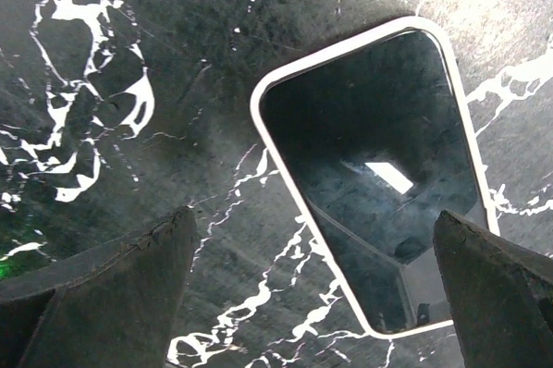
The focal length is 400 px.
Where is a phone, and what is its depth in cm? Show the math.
Location: (360, 109)
Endpoints: (306, 219), (477, 149)
Size in the image = sqrt((477 - 306)^2 + (219 - 149)^2) = 185 px
Actual size ≈ 7.5 cm
Distance from the camera = focal length * actual size / size in the image = 400 * 7.5 / 185 = 16.2 cm
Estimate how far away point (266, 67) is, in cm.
15.2
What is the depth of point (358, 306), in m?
0.199
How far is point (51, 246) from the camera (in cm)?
19.7
